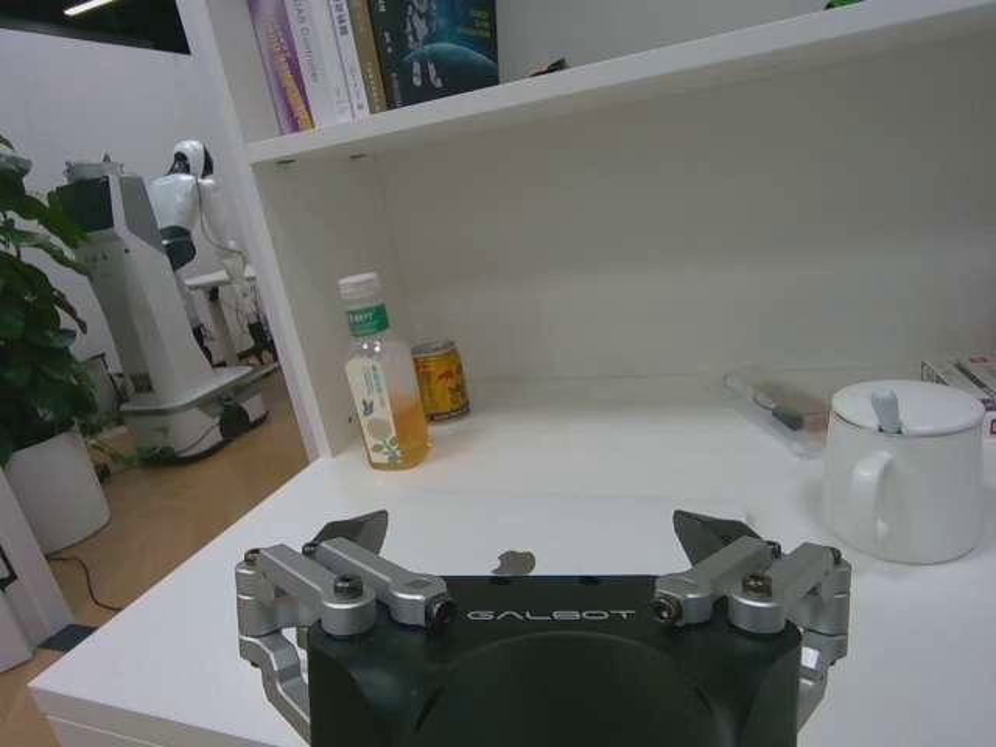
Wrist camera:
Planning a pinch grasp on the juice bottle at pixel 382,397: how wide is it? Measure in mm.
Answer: 69 mm.
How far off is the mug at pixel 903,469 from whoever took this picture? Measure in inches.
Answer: 14.5 in.
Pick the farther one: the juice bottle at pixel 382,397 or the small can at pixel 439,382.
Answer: The small can.
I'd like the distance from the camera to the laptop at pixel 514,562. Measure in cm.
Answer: 43.8 cm.
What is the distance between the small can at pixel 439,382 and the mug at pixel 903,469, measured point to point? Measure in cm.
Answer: 48.1 cm.
